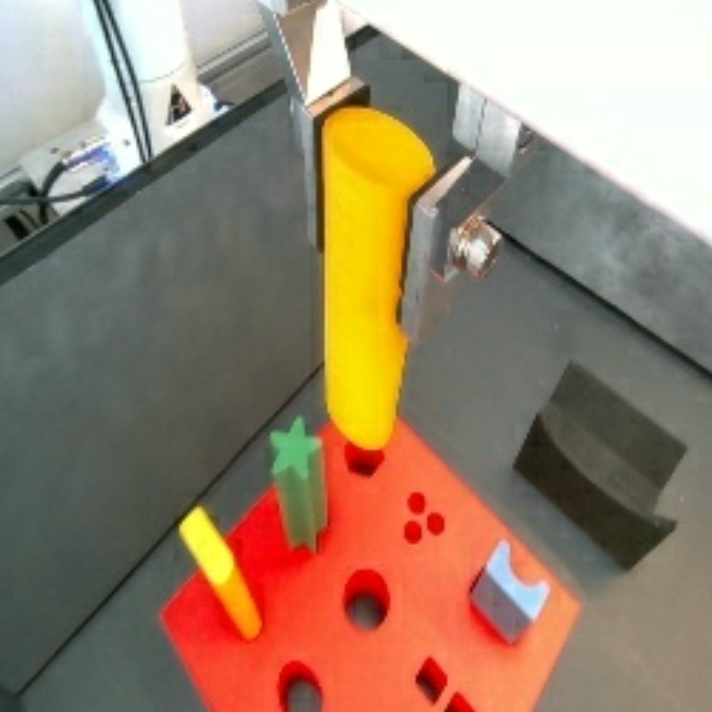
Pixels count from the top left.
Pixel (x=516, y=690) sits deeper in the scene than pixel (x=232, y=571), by 6.1 centimeters.
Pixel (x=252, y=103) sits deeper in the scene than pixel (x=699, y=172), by 40.4 centimeters.
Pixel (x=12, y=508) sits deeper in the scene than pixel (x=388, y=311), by 20.2 centimeters.
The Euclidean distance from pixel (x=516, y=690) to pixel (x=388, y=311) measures 27.7 centimeters.
